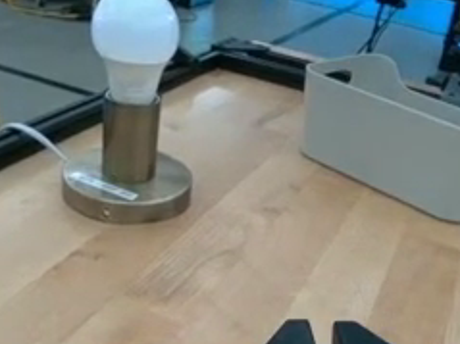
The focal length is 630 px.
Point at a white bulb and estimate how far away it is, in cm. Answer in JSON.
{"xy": [135, 27], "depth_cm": 40.2}
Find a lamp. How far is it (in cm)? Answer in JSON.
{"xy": [127, 185], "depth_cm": 46.0}
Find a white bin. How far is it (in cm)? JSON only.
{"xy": [439, 156], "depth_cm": 50.3}
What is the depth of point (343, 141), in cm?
56.3
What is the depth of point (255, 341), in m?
0.358
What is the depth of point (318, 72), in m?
0.593
